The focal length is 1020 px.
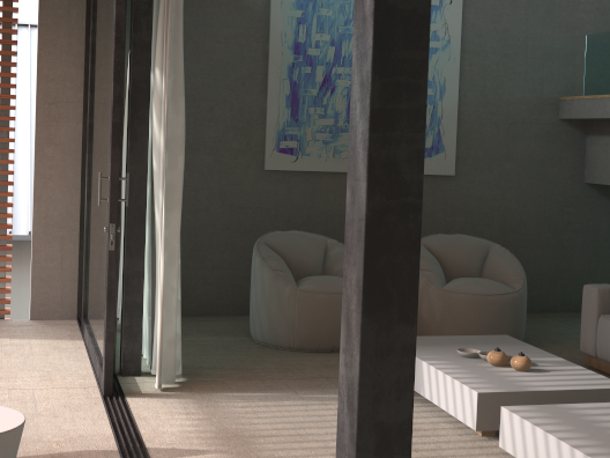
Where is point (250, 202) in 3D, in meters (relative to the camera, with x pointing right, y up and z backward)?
(-0.46, 0.22, -8.54)

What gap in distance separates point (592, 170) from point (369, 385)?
7.66 metres

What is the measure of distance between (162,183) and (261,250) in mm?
1649

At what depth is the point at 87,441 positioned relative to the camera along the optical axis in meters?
5.08

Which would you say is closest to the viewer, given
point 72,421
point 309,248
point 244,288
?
point 72,421

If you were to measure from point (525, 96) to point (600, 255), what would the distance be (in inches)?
65.1

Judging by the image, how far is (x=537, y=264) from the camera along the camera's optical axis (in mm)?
9328

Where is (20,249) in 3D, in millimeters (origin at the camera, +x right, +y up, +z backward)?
(-3098, -217, -11105)

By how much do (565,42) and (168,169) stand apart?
4.70 m

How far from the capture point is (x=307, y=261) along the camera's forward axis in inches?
304

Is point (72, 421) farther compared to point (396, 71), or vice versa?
point (72, 421)

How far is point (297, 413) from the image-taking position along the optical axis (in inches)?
223

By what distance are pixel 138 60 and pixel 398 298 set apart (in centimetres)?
444

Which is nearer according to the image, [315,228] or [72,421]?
[72,421]

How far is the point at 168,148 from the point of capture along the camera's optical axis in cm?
597

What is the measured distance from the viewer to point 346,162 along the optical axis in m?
8.70

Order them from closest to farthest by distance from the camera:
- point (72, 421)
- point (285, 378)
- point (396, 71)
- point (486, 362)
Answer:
1. point (396, 71)
2. point (72, 421)
3. point (486, 362)
4. point (285, 378)

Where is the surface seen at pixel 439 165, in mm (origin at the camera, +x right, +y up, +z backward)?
(1180, 554, -8945)

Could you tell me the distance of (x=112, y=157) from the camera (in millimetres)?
5721

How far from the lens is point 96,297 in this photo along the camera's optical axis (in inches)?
264

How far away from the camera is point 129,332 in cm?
633

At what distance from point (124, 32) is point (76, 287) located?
2.74m
